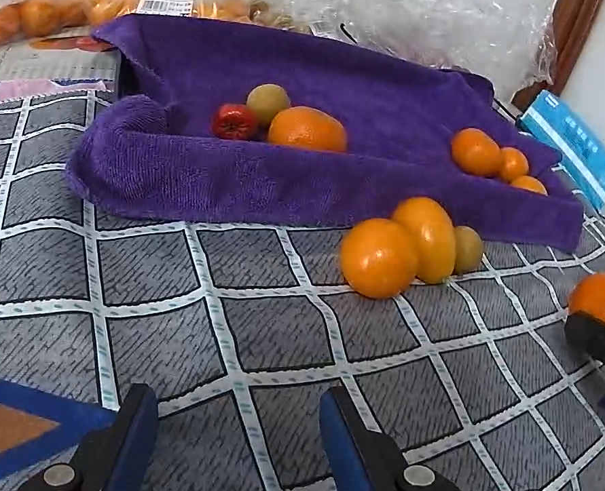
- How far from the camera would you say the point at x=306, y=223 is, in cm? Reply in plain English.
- From where the picture was taken, the point at x=306, y=223 is about 19.1cm away.
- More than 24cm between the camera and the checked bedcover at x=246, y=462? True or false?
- False.
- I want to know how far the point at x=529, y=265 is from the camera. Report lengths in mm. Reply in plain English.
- The point at x=529, y=265 sits 247mm from the camera.
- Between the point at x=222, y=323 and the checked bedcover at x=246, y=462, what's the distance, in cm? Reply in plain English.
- Straight-line distance, the point at x=222, y=323 to the checked bedcover at x=246, y=462: 5.0cm.
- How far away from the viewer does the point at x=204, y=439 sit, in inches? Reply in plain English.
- The z-distance from the camera to the point at x=204, y=439 is 4.2in.
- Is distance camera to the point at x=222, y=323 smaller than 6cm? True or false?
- False.
